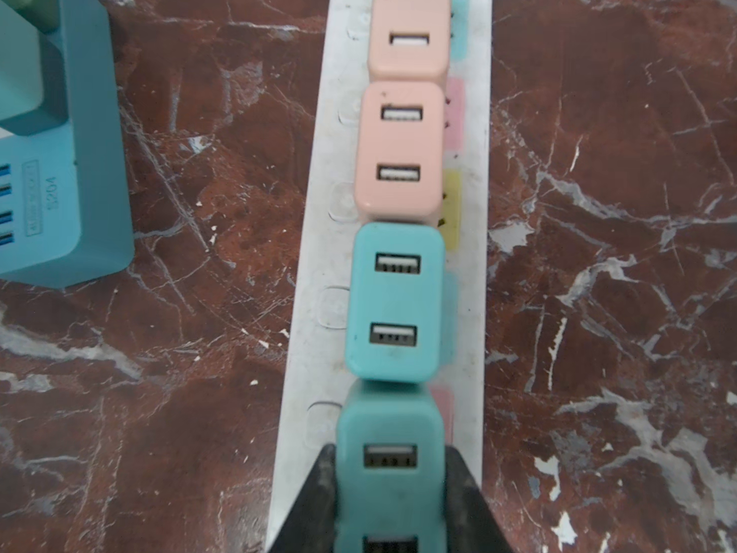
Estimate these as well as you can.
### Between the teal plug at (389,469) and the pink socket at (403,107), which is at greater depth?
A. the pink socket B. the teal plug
A. the pink socket

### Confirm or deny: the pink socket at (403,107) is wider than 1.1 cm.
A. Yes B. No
A. Yes

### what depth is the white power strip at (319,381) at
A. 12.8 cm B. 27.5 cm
A. 12.8 cm

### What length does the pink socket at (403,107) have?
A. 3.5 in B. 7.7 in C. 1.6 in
C. 1.6 in

